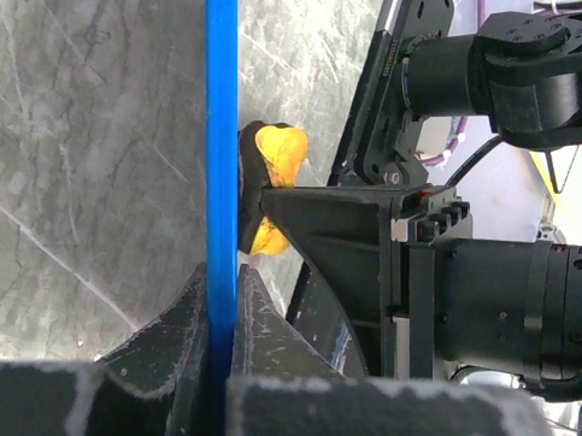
The spot at pixel (498, 237) is less than 40 centimetres from camera, true?
A. No
B. Yes
A
I need to know if the spot at pixel (400, 34) is closer than 20 centimetres to the camera.
A. No
B. Yes
A
What distance is the spot at pixel (209, 345) from the camera at?
A. 5.1 centimetres
B. 15.0 centimetres
C. 8.8 centimetres
C
